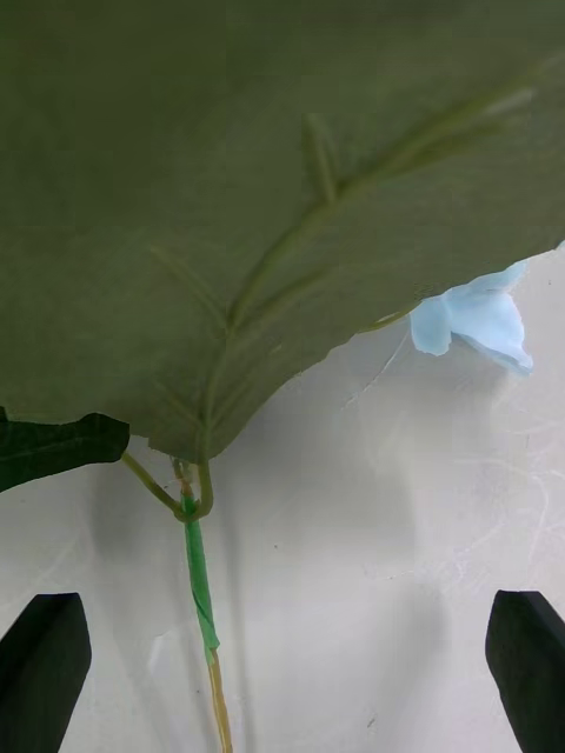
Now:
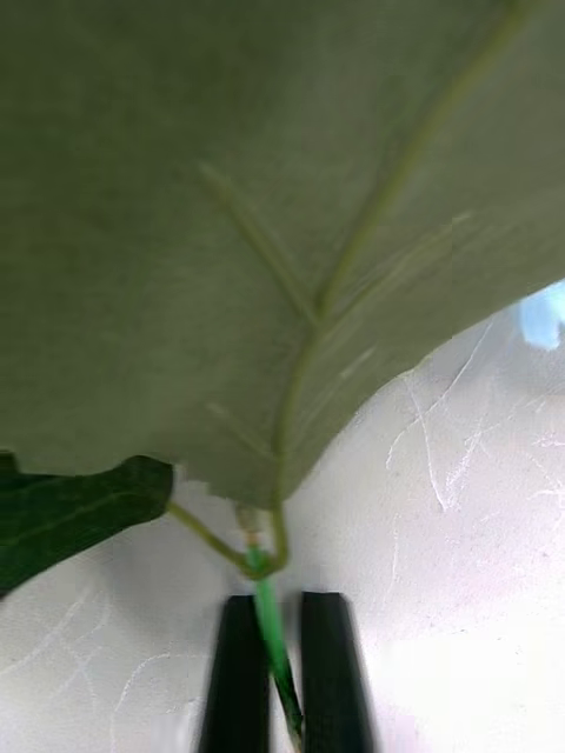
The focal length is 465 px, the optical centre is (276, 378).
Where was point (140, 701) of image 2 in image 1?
[119, 630]
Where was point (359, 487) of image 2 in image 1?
[304, 453]
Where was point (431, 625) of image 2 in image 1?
[362, 570]
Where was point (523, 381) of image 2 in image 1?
[437, 370]
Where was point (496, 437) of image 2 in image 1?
[415, 415]
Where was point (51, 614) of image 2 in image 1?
[46, 555]
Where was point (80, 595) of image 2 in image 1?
[71, 539]
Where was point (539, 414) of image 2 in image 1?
[451, 397]
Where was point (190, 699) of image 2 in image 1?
[161, 630]
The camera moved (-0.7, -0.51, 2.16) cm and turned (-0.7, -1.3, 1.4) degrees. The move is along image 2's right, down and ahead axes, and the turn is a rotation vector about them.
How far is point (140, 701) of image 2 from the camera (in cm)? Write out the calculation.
In image 1: (119, 630)
Lens distortion: too large to triangulate
Depth ≈ 9.9 cm
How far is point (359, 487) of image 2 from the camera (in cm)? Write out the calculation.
In image 1: (304, 453)
Lens distortion: small
Corrected for the turn = (304, 453) rotated by (0.7, 1.3, -1.4) degrees = (316, 446)
Disparity in x = 316 - 359 = -43 px
Pixels from centre = 316 - 276 = 40 px
Depth = (focal length × move right - pixels from centre × move ahead) / disparity = (465 × (-0.7) - 40 × 2.16) / (-43) = (-325.5 - 86.4) / (-43) = -411.9 / (-43) = 9.6 cm
